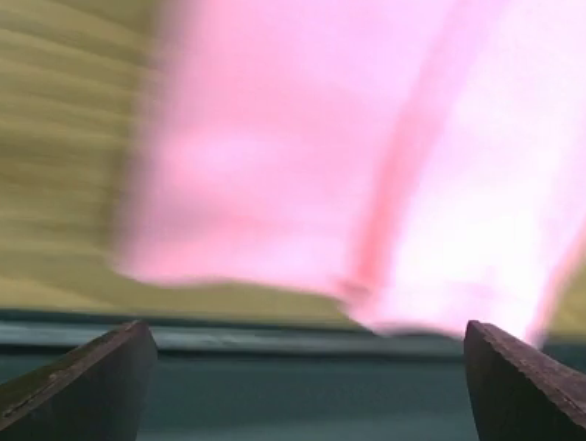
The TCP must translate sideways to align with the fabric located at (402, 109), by 3.2cm to the right.
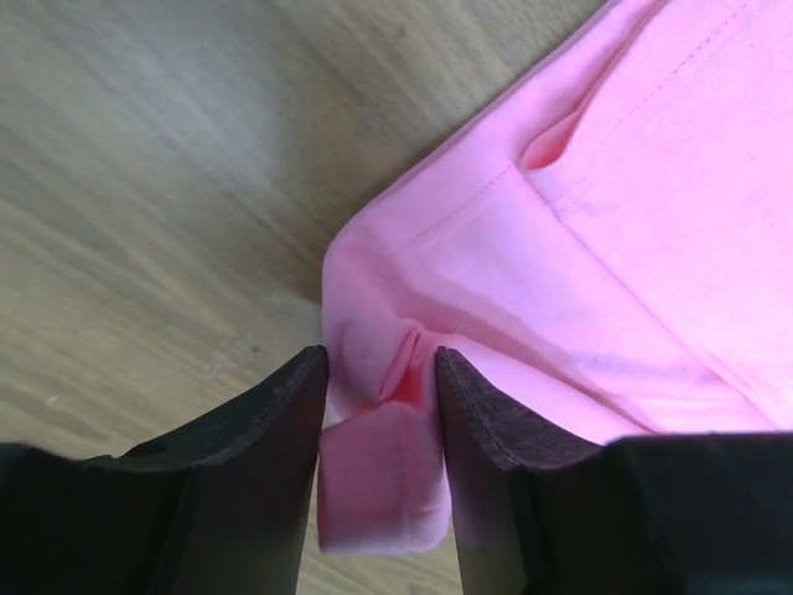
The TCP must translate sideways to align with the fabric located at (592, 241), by 7.0cm to the right.
